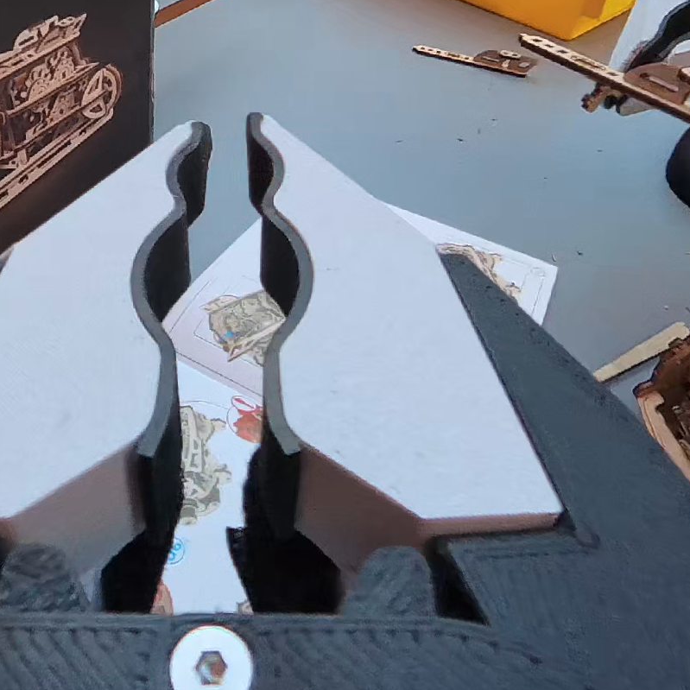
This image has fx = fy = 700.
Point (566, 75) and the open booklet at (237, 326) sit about 14 in from each other.
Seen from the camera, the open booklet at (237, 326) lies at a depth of 12 in.
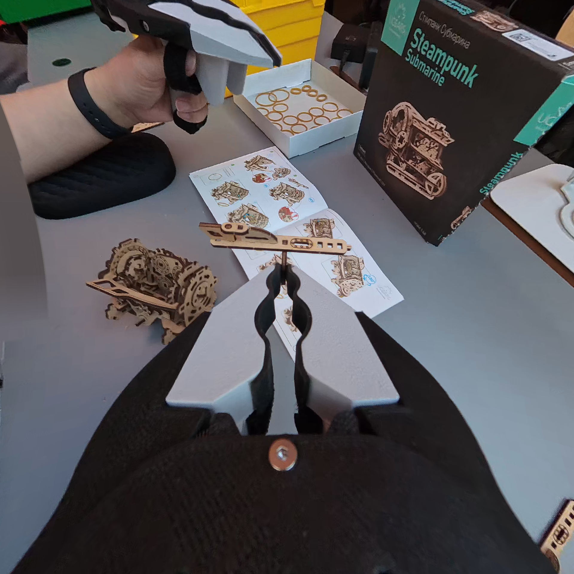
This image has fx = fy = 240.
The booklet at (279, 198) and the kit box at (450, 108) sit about 8 in from each other.
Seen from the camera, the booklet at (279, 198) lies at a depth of 13 in.
